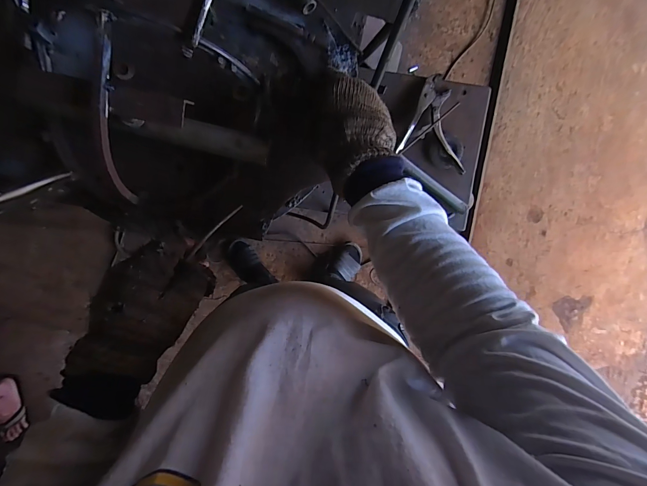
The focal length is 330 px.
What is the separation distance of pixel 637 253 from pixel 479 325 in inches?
75.18

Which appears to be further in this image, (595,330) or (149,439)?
(595,330)

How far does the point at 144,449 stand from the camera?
0.203 meters

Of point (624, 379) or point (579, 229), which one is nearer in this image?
point (579, 229)

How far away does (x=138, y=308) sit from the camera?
1.011ft

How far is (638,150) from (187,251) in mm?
1990

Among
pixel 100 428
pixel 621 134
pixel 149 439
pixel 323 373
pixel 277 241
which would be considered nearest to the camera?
pixel 149 439

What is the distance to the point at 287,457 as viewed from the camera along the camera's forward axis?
0.669ft

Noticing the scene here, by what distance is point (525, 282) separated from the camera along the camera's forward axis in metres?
1.386

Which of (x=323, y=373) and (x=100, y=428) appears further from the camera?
(x=100, y=428)

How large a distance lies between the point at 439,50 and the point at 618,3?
85.5 cm

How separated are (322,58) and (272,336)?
1.135ft

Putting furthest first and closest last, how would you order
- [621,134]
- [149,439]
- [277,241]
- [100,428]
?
[621,134] > [277,241] > [100,428] > [149,439]

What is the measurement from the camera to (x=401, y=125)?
72.4 centimetres

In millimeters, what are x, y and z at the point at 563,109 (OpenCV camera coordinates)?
(991, -551, 1359)

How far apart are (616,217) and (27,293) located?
8.384ft

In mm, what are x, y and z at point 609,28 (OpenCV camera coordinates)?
(1220, -917, 1404)

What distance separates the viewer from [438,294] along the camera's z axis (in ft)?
0.963

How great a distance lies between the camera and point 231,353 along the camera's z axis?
0.864 ft

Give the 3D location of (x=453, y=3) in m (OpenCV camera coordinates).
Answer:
(0.506, -0.928, 1.279)

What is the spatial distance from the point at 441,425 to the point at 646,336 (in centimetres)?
213.4

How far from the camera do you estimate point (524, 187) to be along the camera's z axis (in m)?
1.359

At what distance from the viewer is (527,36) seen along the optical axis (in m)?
1.305
